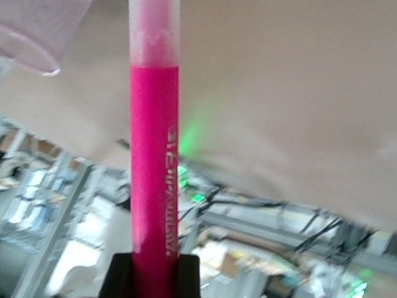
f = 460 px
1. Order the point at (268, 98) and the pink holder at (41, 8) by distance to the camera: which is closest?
The pink holder at (41, 8), by the look of it.
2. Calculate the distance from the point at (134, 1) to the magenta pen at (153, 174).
That's roughly 5.1 cm.
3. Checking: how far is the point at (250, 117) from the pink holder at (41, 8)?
31.5 cm
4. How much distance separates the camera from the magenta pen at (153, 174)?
The depth is 13.7 cm.
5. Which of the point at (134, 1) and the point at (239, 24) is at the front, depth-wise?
Should be the point at (134, 1).
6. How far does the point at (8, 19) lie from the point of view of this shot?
About 39.5 cm from the camera.
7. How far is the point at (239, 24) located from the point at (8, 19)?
Straight line: 20.9 cm.
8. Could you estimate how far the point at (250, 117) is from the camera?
It's roughly 62.2 cm from the lens.
